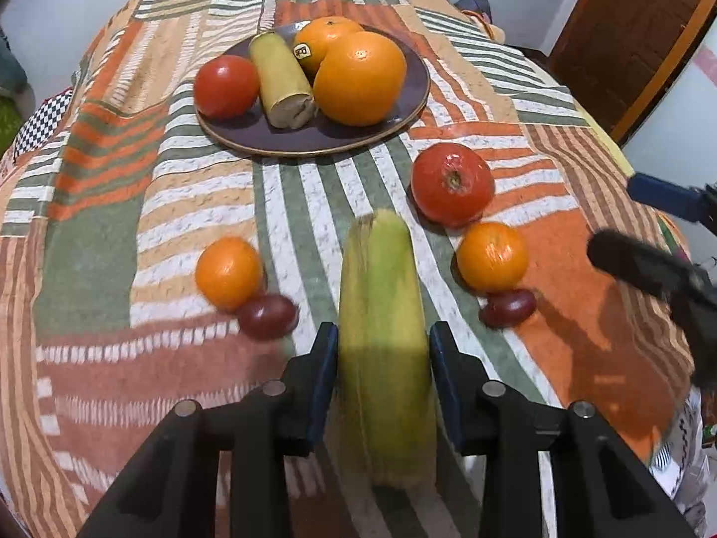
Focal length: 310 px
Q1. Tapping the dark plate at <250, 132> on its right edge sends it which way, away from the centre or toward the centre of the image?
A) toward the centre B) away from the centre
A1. B) away from the centre

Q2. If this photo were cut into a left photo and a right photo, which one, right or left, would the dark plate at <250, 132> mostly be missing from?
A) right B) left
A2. A) right

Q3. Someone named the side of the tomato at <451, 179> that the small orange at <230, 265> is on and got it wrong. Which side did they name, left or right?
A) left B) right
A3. B) right

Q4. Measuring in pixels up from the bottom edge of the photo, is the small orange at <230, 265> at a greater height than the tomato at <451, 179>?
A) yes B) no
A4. B) no

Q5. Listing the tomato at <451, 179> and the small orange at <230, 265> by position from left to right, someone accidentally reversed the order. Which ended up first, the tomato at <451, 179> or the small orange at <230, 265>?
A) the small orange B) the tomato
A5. B) the tomato

